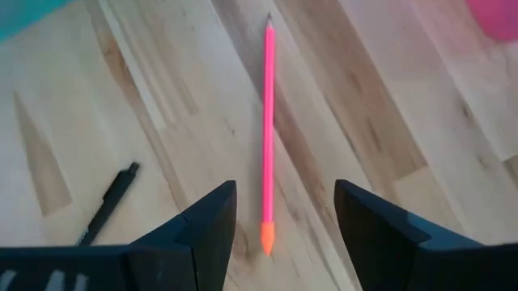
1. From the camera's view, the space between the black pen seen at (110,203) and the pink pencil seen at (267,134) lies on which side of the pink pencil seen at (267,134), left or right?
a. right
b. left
b.
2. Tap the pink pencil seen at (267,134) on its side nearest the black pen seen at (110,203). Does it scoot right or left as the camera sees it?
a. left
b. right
b.
